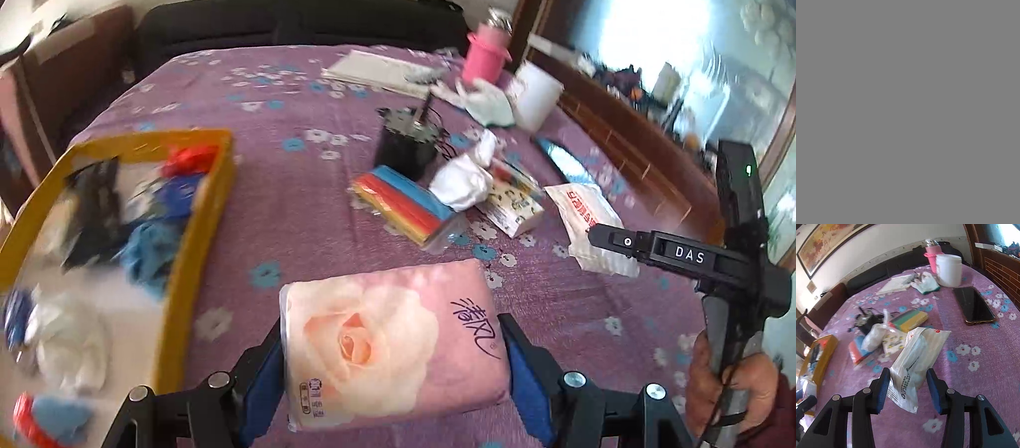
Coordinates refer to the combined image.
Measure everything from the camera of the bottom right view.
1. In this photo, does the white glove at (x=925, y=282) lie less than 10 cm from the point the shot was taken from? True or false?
False
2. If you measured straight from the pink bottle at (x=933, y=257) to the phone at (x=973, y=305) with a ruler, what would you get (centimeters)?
Straight line: 31.7 cm.
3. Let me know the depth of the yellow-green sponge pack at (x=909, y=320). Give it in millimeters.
Maybe 206 mm.
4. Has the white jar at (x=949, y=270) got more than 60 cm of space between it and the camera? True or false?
False
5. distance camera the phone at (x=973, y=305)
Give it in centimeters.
Maybe 21.8 cm.
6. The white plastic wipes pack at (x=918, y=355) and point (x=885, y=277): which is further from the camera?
Point (x=885, y=277) is more distant.
